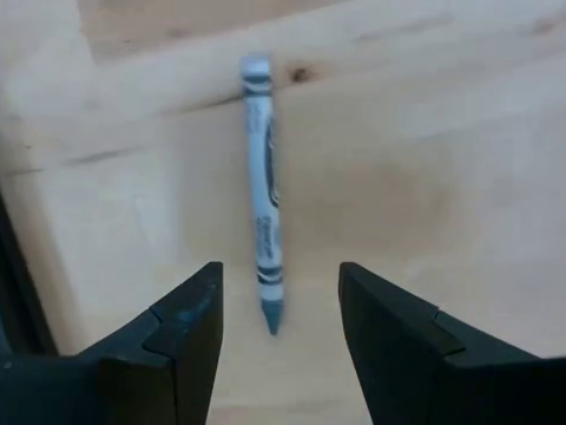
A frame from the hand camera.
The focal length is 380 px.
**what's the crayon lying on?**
The crayon is lying on a light wooden surface.

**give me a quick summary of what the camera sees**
A blue-grey crayon lies on a pale wooden surface, with the two black fingers of a gripper reaching in from the bottom of the view.

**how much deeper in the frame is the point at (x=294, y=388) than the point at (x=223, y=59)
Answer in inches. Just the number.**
1.1

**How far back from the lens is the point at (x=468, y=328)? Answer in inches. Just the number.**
2.8

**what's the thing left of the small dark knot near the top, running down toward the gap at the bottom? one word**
Crayon

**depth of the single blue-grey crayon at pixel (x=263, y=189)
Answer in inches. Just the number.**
4.7

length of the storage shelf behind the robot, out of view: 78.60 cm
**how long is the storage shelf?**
78.60 cm

